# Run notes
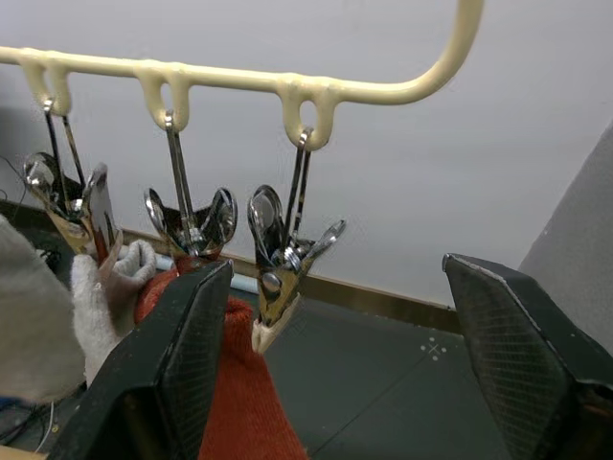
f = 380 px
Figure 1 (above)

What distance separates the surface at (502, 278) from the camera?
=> The surface at (502, 278) sits 0.080 metres from the camera.
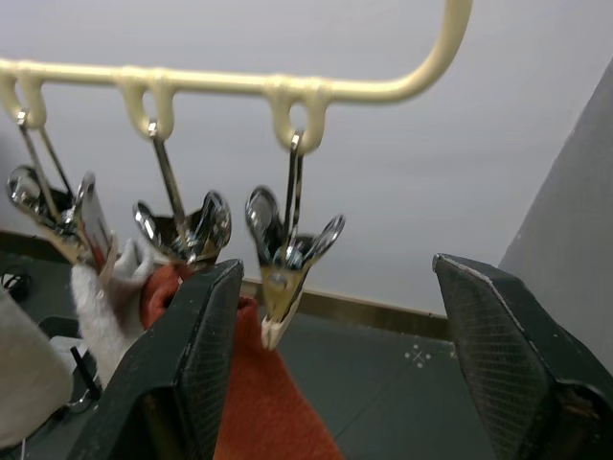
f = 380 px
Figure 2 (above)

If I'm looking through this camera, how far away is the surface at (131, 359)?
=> The distance between the lens and the surface at (131, 359) is 0.064 metres.
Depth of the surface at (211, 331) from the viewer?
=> Seen from the camera, the surface at (211, 331) lies at a depth of 0.076 metres.
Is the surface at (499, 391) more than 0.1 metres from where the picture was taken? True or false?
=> False.
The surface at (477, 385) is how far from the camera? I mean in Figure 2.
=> The camera sees the surface at (477, 385) at a depth of 0.082 metres.
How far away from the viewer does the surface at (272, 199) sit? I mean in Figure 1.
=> The surface at (272, 199) sits 0.193 metres from the camera.
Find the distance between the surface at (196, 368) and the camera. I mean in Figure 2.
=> Looking through the camera, the surface at (196, 368) is about 0.068 metres away.
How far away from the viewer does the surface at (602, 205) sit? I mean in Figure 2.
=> In camera coordinates, the surface at (602, 205) has a depth of 0.622 metres.
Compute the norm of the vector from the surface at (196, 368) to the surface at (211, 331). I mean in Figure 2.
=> As the crow flies, the surface at (196, 368) to the surface at (211, 331) is 0.009 metres.
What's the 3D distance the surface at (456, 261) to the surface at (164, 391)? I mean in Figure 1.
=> In the real scene, the surface at (456, 261) and the surface at (164, 391) are separated by 0.077 metres, point to point.
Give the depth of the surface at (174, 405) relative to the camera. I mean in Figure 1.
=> The distance between the lens and the surface at (174, 405) is 0.064 metres.
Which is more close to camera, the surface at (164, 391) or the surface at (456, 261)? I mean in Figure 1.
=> For the surface at (164, 391) versus the surface at (456, 261), closer to the camera is the surface at (164, 391).
